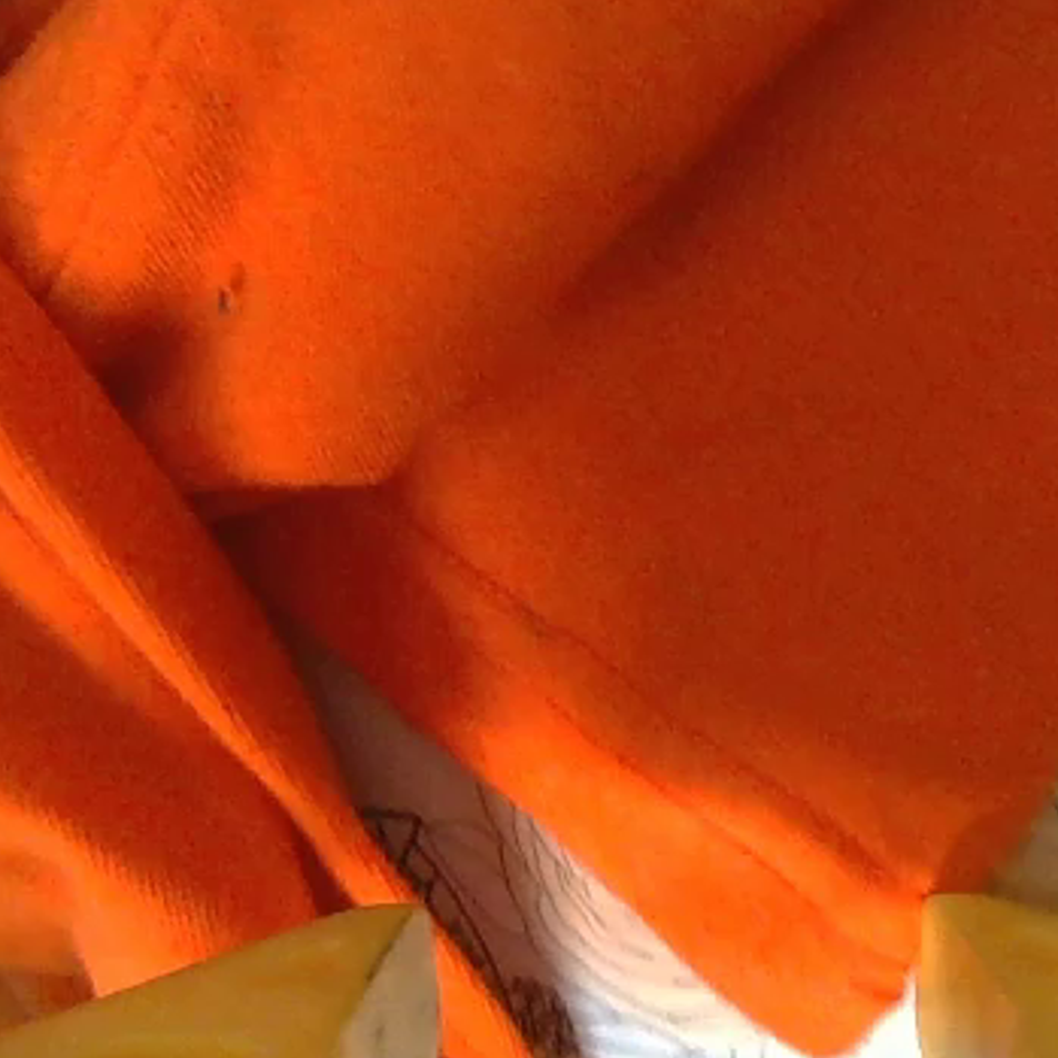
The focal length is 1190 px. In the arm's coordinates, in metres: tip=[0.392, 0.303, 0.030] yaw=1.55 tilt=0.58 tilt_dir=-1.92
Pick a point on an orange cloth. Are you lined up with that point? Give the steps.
Orange cloth: pixel (726, 319)
Spot straight below the gripper: (744, 883)
Gap right in the picture ≈ -0.001 m
Gap up in the picture ≈ 0.049 m
Picture right, in the arm's axes = (cos(yaw), sin(yaw)) = (cos(1.55), sin(1.55)) = (0.021, 1.000)
Picture up, in the arm's axes = (-sin(yaw), cos(yaw)) = (-1.000, 0.021)
Move = gap right × picture right + gap up × picture up = -0.001 × (0.021, 1.000) + 0.049 × (-1.000, 0.021) = (-0.049, 0.000) m
Goal = tip + move = (0.392, 0.303) + (-0.049, 0.000) = (0.343, 0.303) m
Length of the move = √((-0.049)² + 0.000²) = 0.049 m
Lined up (within 0.02 m)? 0.049 ≥ 0.02, so no
